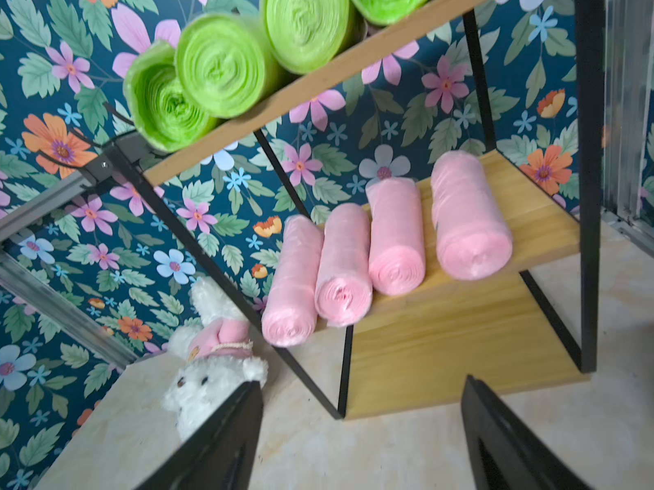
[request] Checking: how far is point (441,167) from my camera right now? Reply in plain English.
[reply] Along the camera's viewing axis, point (441,167) is 26.2 cm out.
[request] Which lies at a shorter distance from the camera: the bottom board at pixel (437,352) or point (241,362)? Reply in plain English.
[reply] Comparing how far the bottom board at pixel (437,352) and point (241,362) are from the camera, the nearer is the bottom board at pixel (437,352).
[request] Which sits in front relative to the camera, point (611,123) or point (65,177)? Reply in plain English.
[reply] Of point (611,123) and point (65,177), the camera is closer to point (611,123).
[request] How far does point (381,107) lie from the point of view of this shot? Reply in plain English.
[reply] From the viewpoint of this photo, point (381,107) is 41.7 cm away.
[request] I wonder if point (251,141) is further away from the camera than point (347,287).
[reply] Yes
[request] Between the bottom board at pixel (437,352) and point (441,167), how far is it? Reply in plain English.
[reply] Measured in 3D, the distance from point (441,167) to the bottom board at pixel (437,352) is 23.1 cm.
